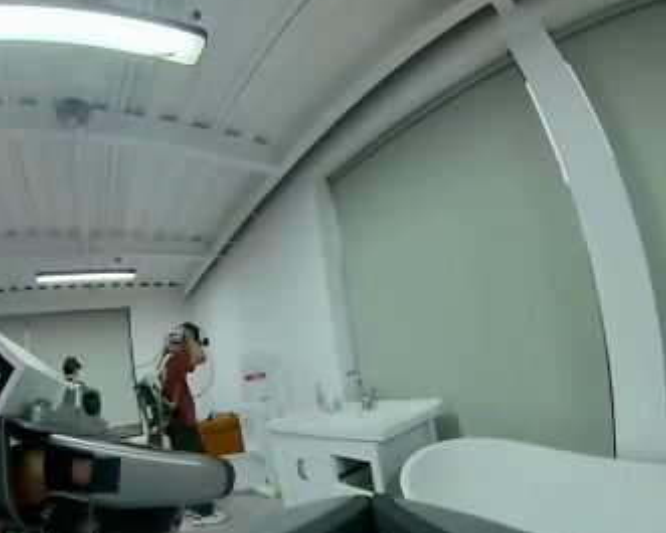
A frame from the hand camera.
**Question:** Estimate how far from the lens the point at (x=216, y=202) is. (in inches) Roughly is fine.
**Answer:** I'd estimate 126 in.

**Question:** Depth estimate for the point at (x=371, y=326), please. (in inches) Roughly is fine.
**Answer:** I'd say 80 in.

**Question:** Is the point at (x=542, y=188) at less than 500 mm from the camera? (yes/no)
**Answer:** No.

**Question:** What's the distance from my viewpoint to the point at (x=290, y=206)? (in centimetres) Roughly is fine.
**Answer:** Looks like 271 cm.

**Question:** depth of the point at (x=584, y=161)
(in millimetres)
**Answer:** I'd estimate 1010 mm.

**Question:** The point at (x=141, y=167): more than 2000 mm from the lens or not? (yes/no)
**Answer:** Yes.

